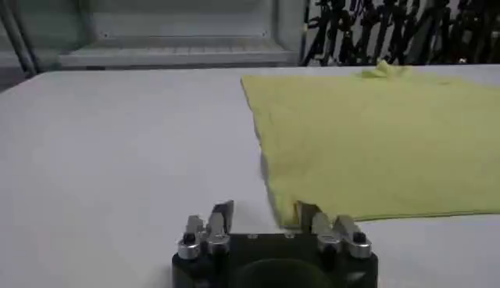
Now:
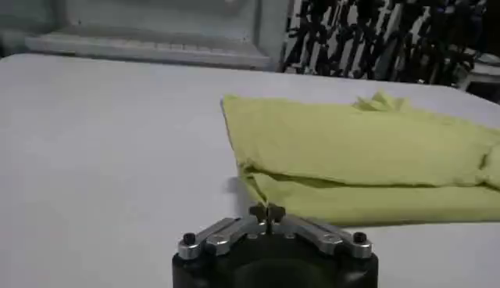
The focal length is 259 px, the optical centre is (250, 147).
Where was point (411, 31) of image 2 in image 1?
[448, 6]
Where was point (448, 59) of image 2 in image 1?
[495, 32]
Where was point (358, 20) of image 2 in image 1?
[386, 1]
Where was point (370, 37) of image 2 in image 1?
[400, 17]
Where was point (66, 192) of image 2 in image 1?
[74, 208]
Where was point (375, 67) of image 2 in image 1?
[407, 50]
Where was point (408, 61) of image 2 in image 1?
[447, 39]
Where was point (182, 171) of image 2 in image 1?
[189, 180]
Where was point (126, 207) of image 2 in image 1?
[130, 221]
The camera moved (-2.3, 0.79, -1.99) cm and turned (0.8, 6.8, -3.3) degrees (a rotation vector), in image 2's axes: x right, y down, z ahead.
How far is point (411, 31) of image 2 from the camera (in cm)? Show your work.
In image 1: (448, 6)
Lens distortion: small
Corrected for the turn = (448, 6) rotated by (-0.8, -6.8, 3.3) degrees = (409, 31)
Parallax in x = 409 - 411 = -2 px, too small to triangulate
Depth by eye ≈ 139.2 cm
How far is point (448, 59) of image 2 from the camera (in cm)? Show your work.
In image 1: (495, 32)
Lens distortion: small
Corrected for the turn = (495, 32) rotated by (-0.8, -6.8, 3.3) degrees = (447, 59)
Parallax in x = 447 - 448 = -1 px, too small to triangulate
Depth by eye ≈ 139.7 cm
